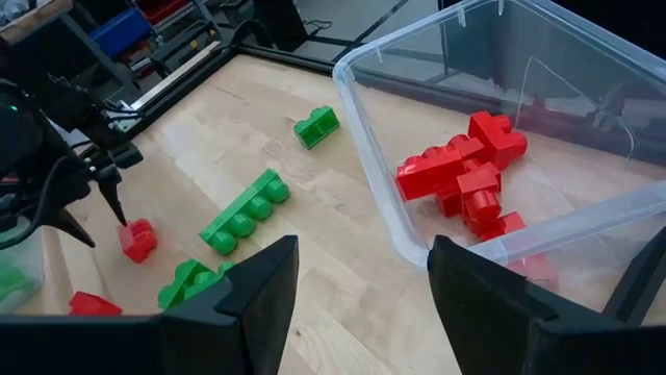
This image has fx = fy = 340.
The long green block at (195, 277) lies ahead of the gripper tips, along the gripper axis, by 23.2 cm.
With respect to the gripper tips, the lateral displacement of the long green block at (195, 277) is 17.3 cm to the left.
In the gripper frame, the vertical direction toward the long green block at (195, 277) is down.
